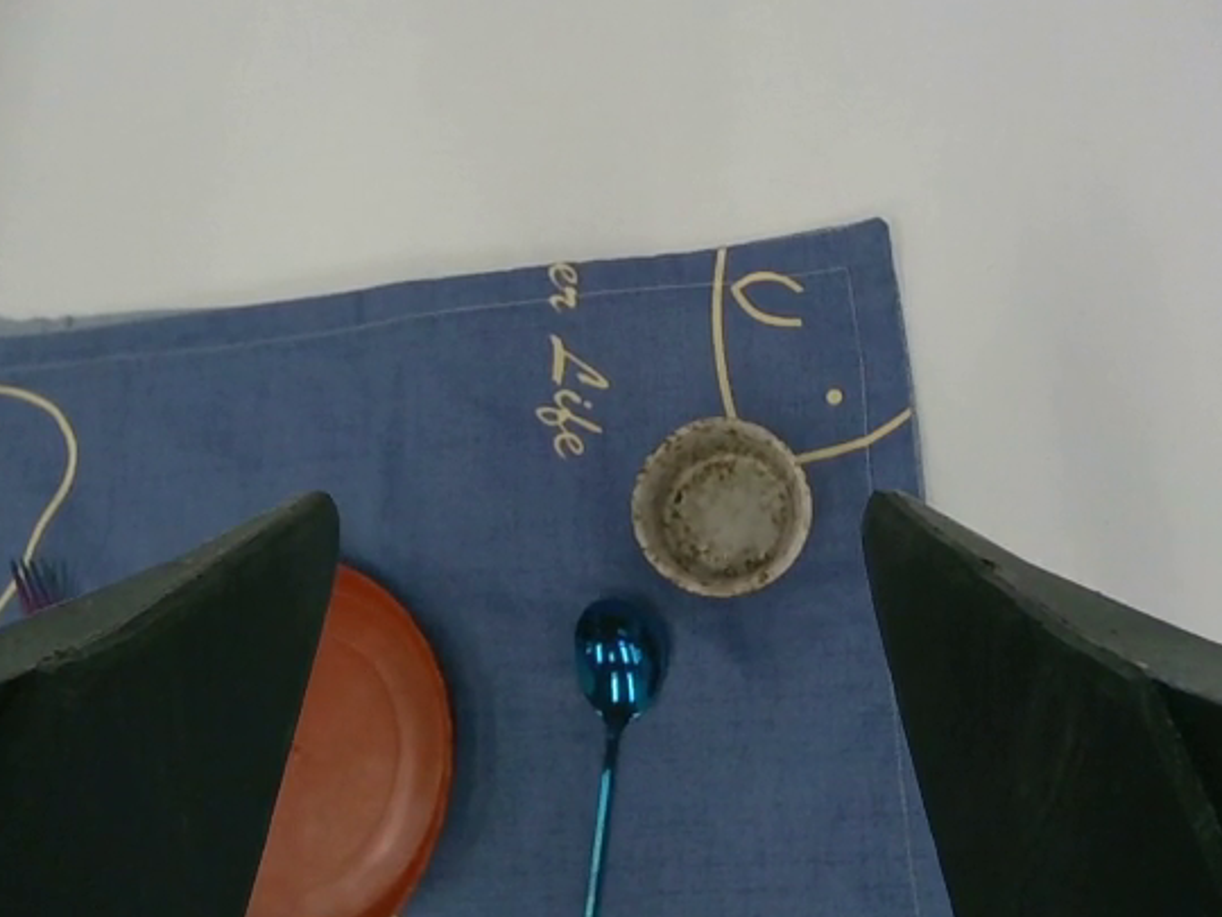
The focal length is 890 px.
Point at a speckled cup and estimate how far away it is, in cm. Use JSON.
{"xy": [723, 494], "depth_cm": 39.2}
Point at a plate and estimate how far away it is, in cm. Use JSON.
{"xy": [356, 827], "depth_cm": 38.4}
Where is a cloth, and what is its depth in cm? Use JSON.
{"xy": [476, 415], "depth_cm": 43.0}
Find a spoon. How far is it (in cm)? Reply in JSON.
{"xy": [623, 653], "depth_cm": 35.8}
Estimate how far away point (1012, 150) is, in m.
0.42
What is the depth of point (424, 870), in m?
0.37
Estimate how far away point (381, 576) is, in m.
0.42
